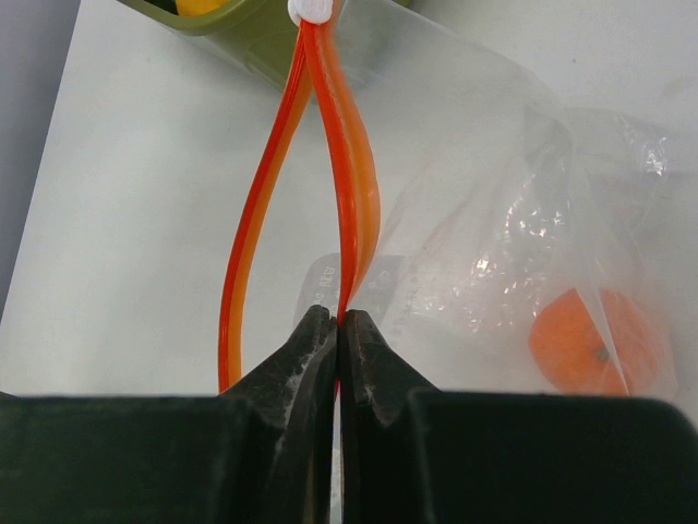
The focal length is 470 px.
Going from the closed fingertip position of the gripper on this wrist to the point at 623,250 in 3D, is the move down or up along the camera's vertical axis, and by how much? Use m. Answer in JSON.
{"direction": "up", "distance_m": 0.025}

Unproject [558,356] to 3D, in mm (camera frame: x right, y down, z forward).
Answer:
(147, 66, 329)

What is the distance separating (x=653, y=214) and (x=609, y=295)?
2.44 inches

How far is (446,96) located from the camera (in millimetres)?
402

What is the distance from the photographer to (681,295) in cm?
30.1

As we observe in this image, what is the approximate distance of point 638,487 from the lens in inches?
1.20

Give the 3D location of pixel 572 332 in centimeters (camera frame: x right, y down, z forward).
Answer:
(15.6, 4.9, 32.8)

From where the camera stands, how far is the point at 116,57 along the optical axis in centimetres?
64.4

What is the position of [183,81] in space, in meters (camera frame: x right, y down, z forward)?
(-0.201, -0.220, 0.568)

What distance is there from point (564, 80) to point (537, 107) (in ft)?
0.095

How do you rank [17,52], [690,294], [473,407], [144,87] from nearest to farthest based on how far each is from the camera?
[473,407] < [690,294] < [144,87] < [17,52]

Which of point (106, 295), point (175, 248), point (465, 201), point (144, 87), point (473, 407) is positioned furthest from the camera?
point (144, 87)

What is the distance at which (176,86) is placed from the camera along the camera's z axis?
0.572m

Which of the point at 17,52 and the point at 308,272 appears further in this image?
the point at 17,52

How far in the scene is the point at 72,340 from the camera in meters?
0.573

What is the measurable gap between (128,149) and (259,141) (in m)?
0.213

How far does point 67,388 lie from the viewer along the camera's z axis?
1.835 feet

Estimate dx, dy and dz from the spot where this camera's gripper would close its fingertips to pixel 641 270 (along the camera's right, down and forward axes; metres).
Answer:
(0.200, -0.012, 0.164)

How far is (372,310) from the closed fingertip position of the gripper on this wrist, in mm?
247

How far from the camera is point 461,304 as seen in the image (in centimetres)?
36.6

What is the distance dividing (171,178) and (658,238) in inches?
18.93

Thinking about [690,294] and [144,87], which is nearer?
[690,294]

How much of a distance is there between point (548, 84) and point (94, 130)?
57.4cm

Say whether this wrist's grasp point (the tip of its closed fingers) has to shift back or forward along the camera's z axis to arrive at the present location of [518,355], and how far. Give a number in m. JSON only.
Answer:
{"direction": "forward", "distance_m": 0.193}

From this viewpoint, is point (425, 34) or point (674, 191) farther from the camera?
point (425, 34)

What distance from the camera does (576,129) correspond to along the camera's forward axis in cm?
34.9

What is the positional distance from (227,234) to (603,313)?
35.0 centimetres
